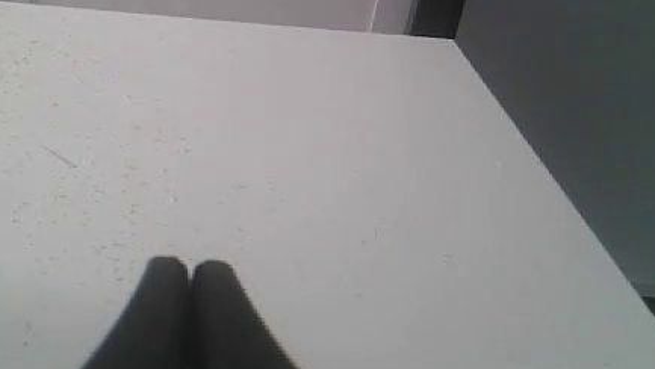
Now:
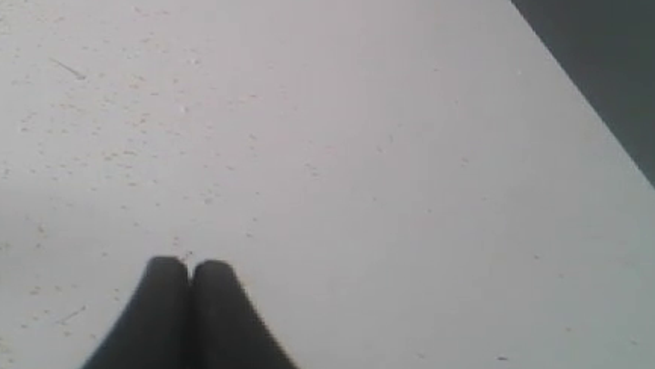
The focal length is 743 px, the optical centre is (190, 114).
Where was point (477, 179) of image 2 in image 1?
[459, 275]
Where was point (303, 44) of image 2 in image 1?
[290, 134]
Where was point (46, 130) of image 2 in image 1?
[36, 221]
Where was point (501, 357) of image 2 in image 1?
out of view
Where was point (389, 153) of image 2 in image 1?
[374, 248]
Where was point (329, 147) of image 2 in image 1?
[314, 241]
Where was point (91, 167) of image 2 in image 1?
[80, 260]
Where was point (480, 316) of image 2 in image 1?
out of view
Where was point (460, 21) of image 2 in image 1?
[442, 113]
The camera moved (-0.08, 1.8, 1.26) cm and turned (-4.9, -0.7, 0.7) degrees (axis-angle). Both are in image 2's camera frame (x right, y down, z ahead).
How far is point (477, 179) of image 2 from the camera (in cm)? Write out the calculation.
Same point in image 1: (459, 275)
Lens distortion: small
Without the rotation = (459, 275) rotated by (4.9, 0.7, -0.7) degrees = (467, 207)
Shift in y = 207 - 179 = 28 px
Pixels from centre = 207 - 114 = 93 px
Depth = (focal length * move down - pixels from centre * move ahead) / shift = (743 * 1.8 - 93 * 1.26) / 28 = (1337.4 - 117.18) / 28 = 1220.22 / 28 = 43.6 cm
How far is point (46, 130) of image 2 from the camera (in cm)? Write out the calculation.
Same point in image 1: (36, 221)
Lens distortion: small
Without the rotation = (36, 221) rotated by (4.9, 0.7, -0.7) degrees = (48, 158)
Shift in y = 158 - 130 = 28 px
Pixels from centre = 158 - 114 = 44 px
Depth = (focal length * move down - pixels from centre * move ahead) / shift = (743 * 1.8 - 44 * 1.26) / 28 = (1337.4 - 55.44) / 28 = 1281.96 / 28 = 45.8 cm
